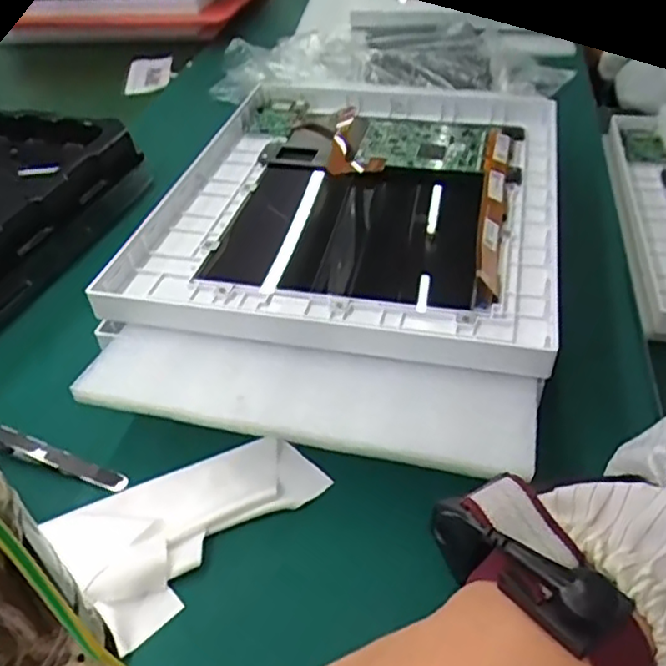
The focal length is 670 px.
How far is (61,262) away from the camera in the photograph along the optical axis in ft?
1.58

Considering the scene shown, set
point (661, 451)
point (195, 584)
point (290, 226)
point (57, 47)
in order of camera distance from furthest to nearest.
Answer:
1. point (290, 226)
2. point (57, 47)
3. point (195, 584)
4. point (661, 451)

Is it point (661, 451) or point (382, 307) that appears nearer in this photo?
point (661, 451)

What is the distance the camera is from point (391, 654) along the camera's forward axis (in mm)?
204

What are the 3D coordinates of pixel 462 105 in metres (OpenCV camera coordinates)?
(0.107, -0.187, 0.549)

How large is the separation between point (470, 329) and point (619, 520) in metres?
0.16

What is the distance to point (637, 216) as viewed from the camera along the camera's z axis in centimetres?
51.9

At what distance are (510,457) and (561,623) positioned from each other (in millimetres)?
119

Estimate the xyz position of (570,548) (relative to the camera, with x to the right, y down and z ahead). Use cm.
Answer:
(7.0, 6.4, 19.6)

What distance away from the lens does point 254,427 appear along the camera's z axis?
0.32 meters

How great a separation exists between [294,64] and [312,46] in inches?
1.28

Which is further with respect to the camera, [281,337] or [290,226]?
[290,226]

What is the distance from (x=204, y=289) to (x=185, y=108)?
0.39m

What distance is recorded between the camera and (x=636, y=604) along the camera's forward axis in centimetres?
19.1

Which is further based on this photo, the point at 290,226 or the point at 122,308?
the point at 290,226

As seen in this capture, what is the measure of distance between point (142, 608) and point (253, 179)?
0.31 metres

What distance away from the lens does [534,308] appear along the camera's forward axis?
363 millimetres

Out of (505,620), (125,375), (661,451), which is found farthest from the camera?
(125,375)

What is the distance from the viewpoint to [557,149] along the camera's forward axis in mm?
495

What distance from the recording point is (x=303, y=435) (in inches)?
12.31

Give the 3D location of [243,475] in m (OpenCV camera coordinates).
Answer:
(-0.046, 0.073, 0.343)

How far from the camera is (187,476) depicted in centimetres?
34.1

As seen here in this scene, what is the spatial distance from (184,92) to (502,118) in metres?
0.36
